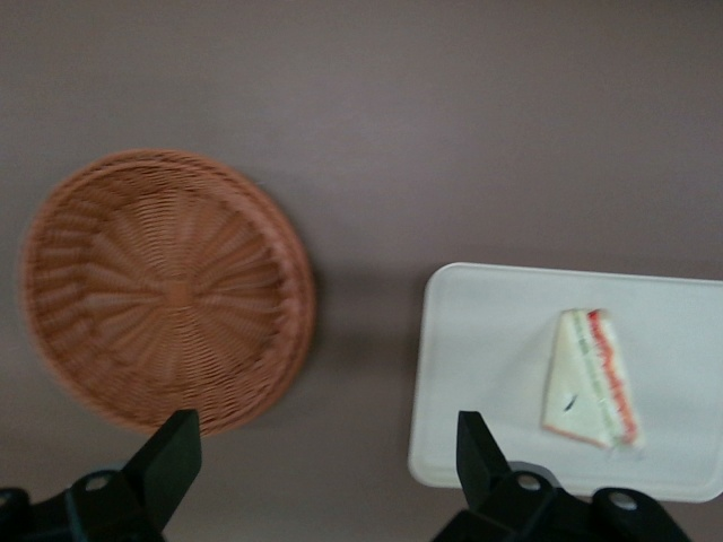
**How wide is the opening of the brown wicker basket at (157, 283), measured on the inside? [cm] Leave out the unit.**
27.3

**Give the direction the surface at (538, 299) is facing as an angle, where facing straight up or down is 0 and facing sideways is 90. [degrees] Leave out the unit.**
1

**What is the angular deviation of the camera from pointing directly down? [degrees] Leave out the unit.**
10

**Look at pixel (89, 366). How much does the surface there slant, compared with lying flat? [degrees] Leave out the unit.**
57

